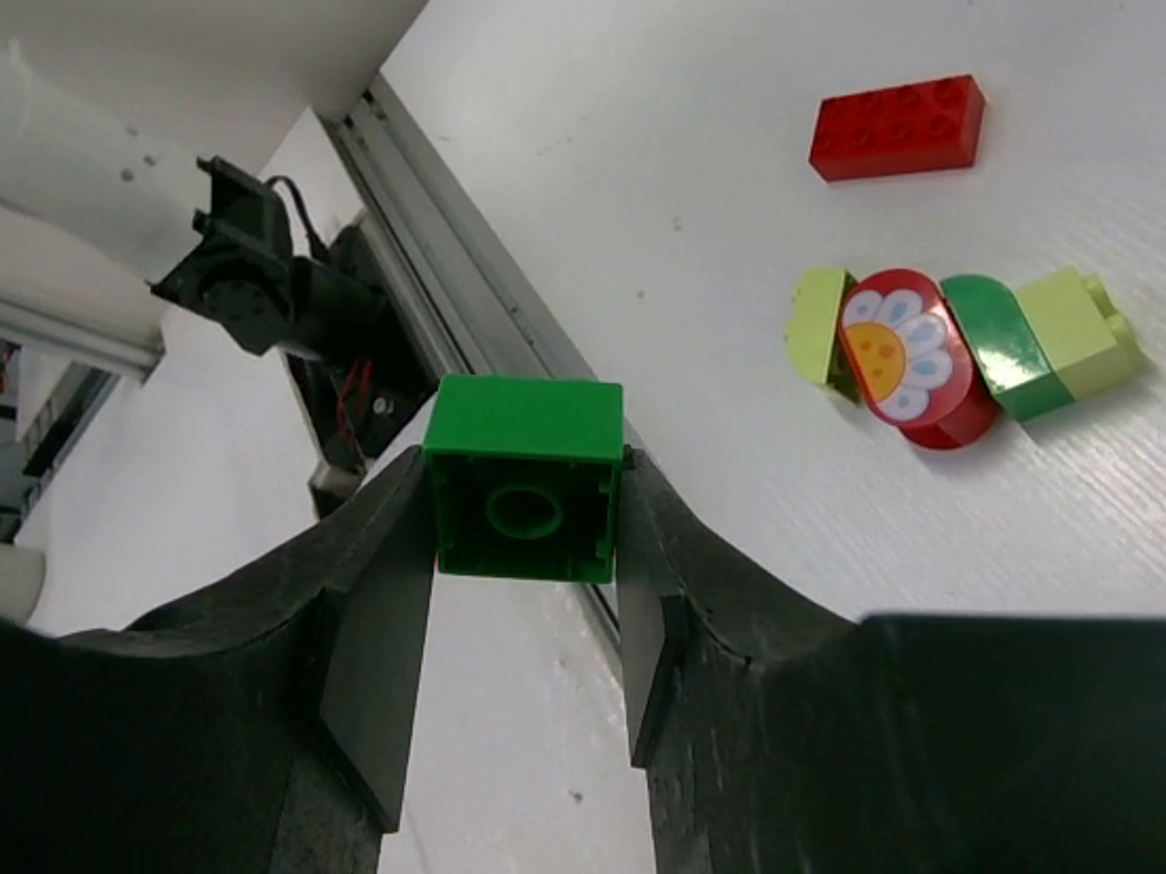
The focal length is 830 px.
1. Pulled directly away from the camera, would the red lego near (913, 128) lead the way ahead of the green lego near (523, 456)?
A) no
B) yes
B
2. If the image were flipped vertically, which would be further left, the green lego near (523, 456) or the red lego near (913, 128)?
A) the red lego
B) the green lego
B
3. Seen from the camera, does reaching the red lego near (913, 128) from its right put the hand between the green lego near (523, 456) and the red lego near (913, 128)?
A) no
B) yes
A
